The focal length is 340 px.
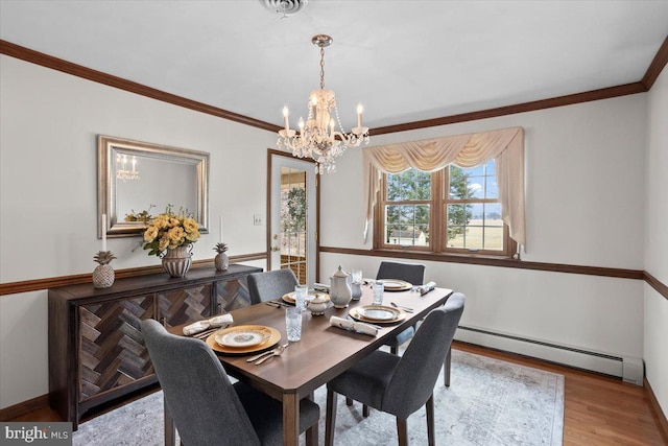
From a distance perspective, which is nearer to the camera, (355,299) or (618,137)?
(355,299)

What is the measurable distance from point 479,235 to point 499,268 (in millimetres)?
407

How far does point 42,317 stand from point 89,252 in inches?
20.5

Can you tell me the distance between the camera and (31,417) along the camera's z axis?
2252 millimetres

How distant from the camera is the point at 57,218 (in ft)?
8.06

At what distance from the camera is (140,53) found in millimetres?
2328

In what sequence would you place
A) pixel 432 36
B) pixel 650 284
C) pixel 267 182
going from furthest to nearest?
pixel 267 182 > pixel 650 284 > pixel 432 36

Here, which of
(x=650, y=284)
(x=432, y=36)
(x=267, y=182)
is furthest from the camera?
(x=267, y=182)

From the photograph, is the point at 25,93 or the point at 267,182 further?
the point at 267,182

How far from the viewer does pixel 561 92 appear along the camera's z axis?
3002mm

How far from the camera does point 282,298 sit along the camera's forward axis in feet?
7.66

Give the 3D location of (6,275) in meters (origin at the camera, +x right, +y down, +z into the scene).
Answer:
(-2.16, 0.35, 2.24)

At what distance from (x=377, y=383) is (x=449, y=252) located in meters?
2.40

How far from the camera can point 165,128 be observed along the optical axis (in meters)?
3.10

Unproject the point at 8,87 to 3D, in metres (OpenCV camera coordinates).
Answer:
(-2.14, -0.89, 2.23)

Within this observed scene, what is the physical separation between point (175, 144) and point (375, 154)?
227 cm

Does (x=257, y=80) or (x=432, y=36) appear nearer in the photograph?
(x=432, y=36)

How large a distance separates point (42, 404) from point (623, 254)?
4.65 meters

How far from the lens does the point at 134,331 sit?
243cm

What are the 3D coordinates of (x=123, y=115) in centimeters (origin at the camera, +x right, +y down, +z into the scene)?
(-174, -89, 281)

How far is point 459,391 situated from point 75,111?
3621 millimetres

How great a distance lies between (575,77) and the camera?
2.69 meters

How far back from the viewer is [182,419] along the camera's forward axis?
1336mm
